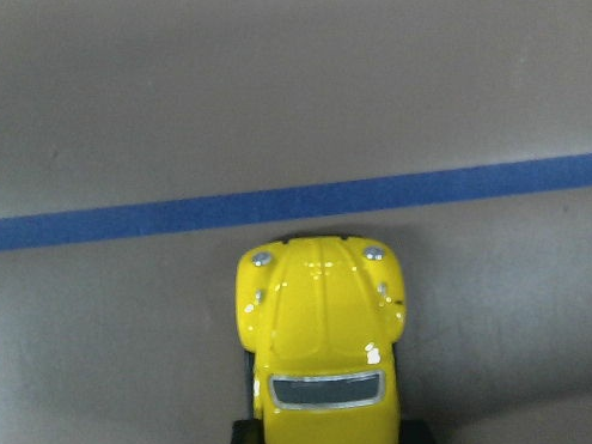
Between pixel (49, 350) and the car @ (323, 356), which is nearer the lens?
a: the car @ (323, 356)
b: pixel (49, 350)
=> a
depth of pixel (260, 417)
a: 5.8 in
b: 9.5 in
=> a
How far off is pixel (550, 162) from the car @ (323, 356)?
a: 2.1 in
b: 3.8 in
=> b
